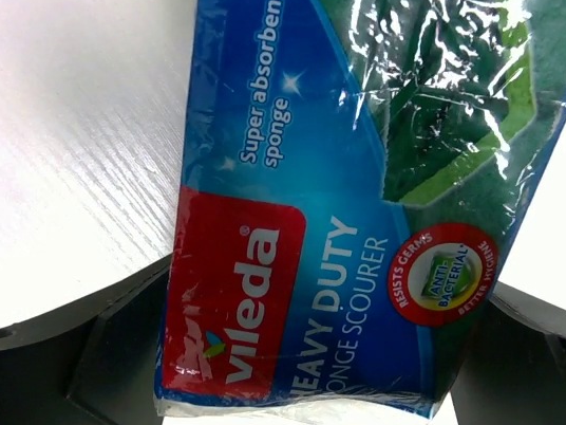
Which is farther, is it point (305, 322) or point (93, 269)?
point (93, 269)

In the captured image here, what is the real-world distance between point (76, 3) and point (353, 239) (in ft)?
0.365

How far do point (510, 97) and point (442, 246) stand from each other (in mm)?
32

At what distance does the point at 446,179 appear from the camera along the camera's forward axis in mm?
78

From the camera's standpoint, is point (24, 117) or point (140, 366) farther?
point (24, 117)

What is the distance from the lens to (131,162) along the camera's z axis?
14.4cm

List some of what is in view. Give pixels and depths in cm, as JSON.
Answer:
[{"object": "green sponge pack", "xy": [384, 164], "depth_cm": 7.7}]

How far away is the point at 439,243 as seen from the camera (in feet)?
0.273

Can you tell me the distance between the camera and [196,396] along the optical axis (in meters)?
0.100

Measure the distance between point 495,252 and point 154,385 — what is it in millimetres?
85

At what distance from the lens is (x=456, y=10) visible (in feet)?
0.228

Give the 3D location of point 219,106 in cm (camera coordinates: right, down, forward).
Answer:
(-1.2, -1.9, 7.5)

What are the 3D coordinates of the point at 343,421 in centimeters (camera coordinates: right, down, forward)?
(1.6, 5.4, 10.6)

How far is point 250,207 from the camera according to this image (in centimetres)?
8.1

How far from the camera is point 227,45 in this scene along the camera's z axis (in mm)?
72

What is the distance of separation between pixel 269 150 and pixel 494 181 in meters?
0.045

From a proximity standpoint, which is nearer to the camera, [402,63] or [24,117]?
[402,63]

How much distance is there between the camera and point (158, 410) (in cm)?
10.8
